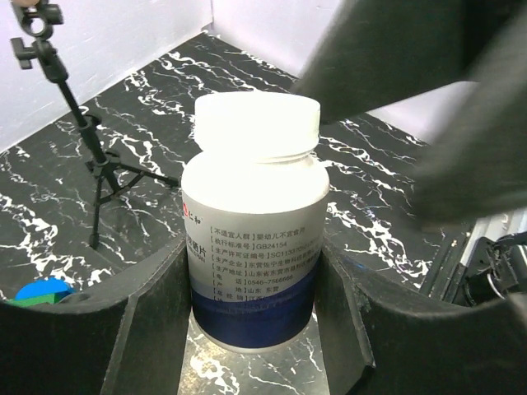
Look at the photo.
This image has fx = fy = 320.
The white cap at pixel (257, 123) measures 3.6 centimetres across.
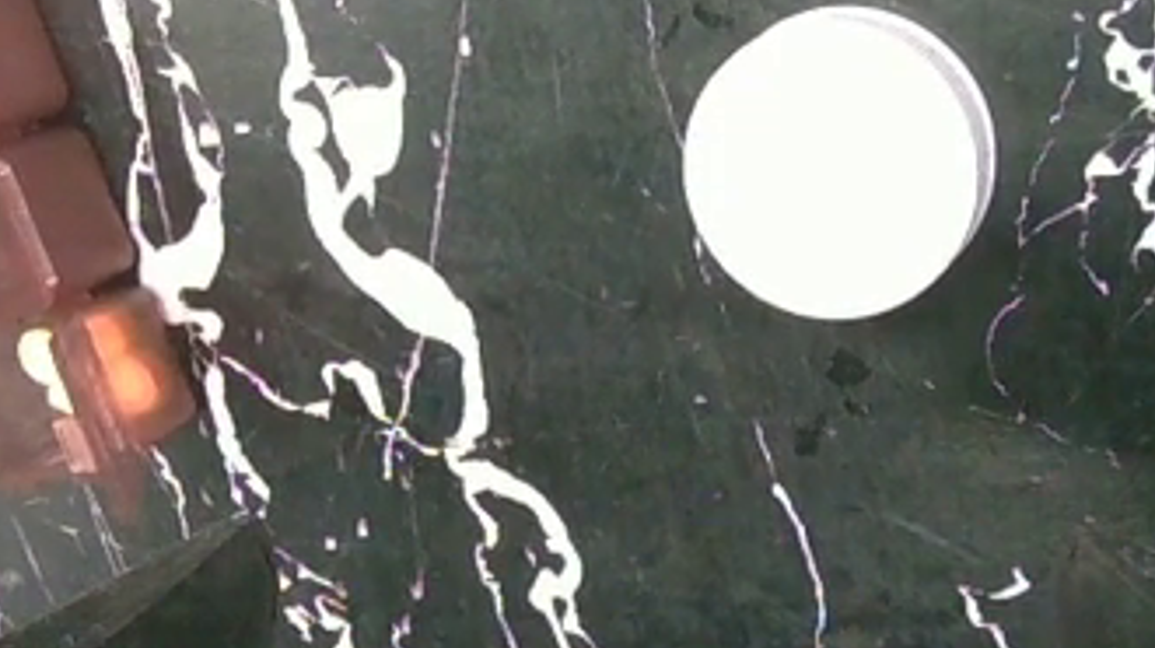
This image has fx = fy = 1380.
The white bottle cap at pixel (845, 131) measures 4.0 centimetres across.
